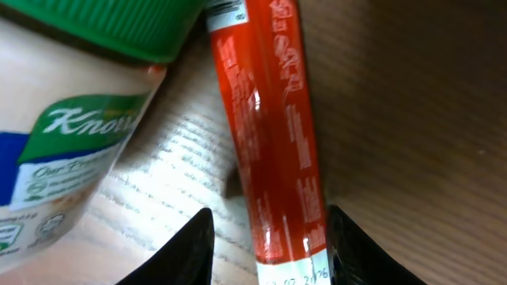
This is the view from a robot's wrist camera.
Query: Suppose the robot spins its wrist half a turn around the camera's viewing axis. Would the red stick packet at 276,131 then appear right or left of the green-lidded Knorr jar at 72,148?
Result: left
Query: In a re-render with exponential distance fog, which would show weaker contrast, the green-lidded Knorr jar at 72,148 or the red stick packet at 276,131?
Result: the red stick packet
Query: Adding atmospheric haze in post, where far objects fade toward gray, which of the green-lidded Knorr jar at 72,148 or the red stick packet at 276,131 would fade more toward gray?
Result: the red stick packet
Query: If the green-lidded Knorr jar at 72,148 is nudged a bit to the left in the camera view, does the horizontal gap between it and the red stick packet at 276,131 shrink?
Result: no
